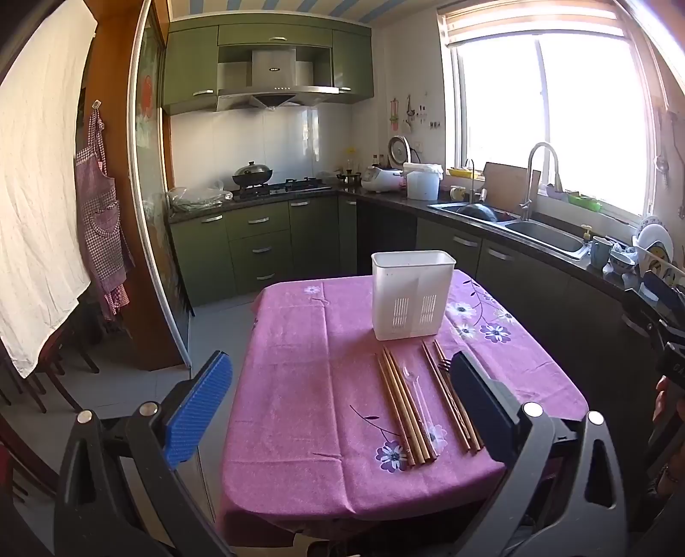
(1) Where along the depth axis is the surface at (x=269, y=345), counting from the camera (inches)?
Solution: About 19.3 in from the camera.
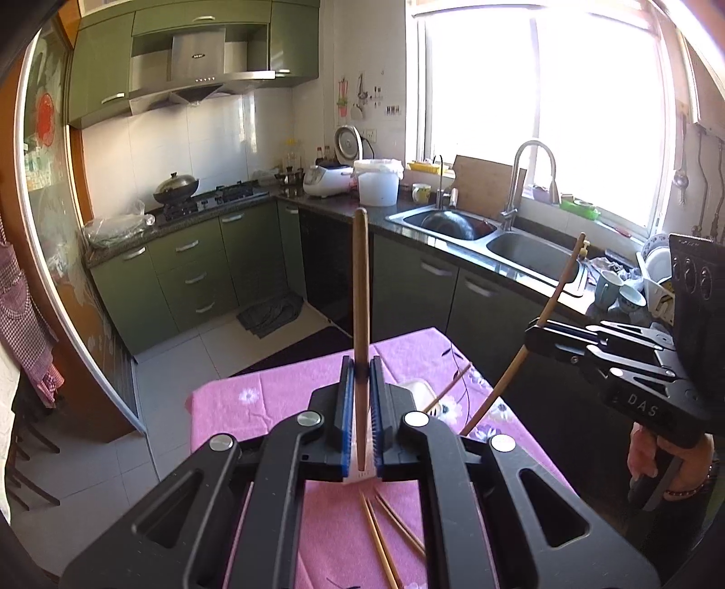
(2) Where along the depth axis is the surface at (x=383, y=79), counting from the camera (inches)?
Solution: About 51.9 in from the camera.
